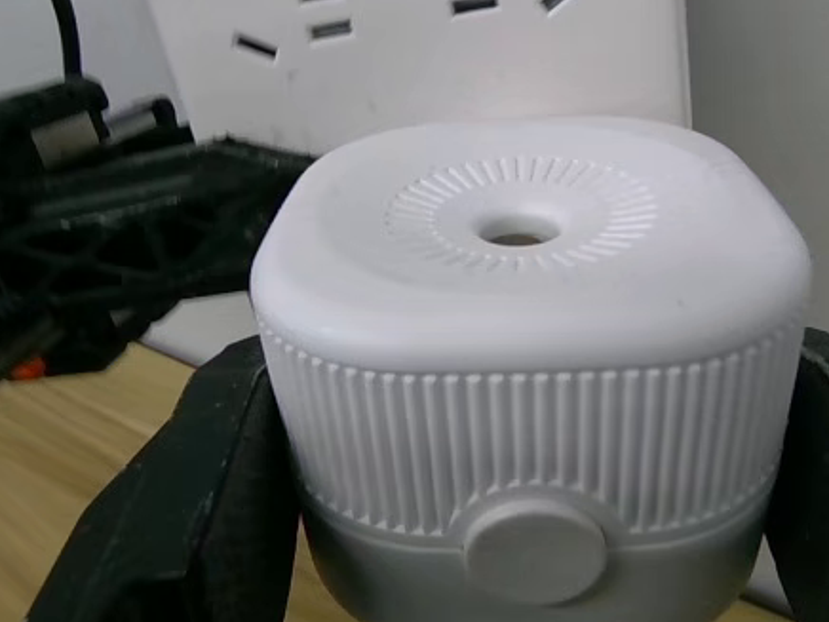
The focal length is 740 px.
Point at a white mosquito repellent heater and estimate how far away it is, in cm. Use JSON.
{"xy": [529, 324], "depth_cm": 6.2}
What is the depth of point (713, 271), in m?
0.067
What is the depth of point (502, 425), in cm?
6.3
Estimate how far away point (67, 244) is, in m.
0.130
